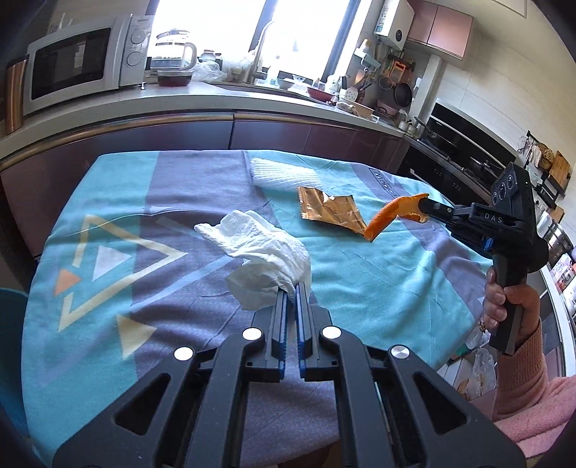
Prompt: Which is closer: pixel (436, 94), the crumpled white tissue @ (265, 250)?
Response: The crumpled white tissue @ (265, 250).

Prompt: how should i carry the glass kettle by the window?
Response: upright, by its handle

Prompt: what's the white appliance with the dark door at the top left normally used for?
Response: heating up food

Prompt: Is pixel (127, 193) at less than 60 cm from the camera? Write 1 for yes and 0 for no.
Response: 1

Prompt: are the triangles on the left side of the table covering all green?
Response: no, they're white, cream and orange

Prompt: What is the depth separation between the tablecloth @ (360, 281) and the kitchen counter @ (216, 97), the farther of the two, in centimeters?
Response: Approximately 24.0 cm.

